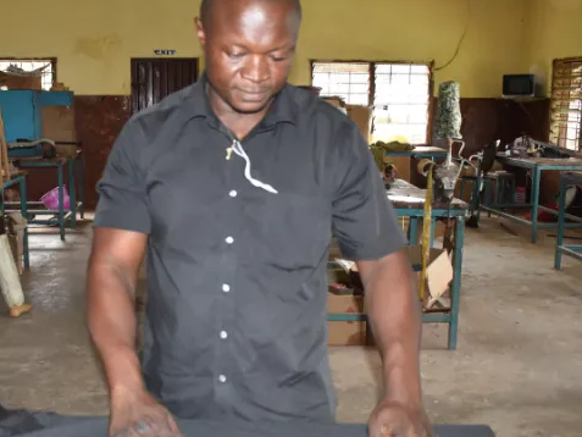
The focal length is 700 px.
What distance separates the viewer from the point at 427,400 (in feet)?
11.8

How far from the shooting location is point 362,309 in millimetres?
4330

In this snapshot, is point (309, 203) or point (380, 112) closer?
point (309, 203)

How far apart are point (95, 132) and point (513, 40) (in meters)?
6.07

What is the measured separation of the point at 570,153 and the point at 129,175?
852 cm

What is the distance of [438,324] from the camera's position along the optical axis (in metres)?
4.94

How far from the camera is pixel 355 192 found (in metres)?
1.32

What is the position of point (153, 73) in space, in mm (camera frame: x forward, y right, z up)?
(9541, -1898, 1993)

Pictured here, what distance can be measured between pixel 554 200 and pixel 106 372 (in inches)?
344

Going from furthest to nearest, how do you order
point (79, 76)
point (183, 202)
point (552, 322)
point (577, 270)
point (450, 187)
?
point (79, 76) > point (577, 270) > point (552, 322) > point (450, 187) > point (183, 202)

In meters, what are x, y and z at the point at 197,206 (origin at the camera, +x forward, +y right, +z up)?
(1.27, -0.17, 0.02)

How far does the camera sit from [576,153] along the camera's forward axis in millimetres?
8864

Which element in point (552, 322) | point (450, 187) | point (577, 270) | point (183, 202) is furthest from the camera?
point (577, 270)

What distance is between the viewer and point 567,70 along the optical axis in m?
9.26

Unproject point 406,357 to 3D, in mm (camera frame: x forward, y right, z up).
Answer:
(1297, 209, -252)

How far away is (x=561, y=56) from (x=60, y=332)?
24.7 ft

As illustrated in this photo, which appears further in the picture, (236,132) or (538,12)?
(538,12)

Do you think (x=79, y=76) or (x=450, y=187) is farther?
(x=79, y=76)

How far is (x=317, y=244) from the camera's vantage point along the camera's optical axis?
4.31 feet

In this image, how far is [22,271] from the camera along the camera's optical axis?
587 cm

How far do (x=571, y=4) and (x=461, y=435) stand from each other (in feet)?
29.6

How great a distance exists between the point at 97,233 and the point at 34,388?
2.56 metres

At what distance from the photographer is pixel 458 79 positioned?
406 inches
